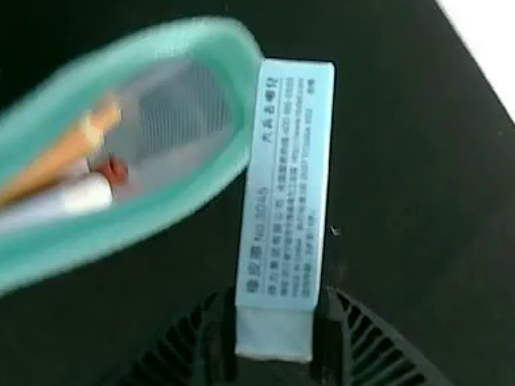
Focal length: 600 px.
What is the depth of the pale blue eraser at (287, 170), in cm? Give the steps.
True span ≈ 6.9 cm
Edges: (272, 359), (296, 60)
Apparent span = sqrt((296 - 272)^2 + (359 - 60)^2) = 300 px
Depth = focal length * true span / apparent span = 600 * 6.9 / 300 = 13.8 cm
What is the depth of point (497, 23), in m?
0.482
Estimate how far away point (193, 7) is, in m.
0.398
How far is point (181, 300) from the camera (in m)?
0.367
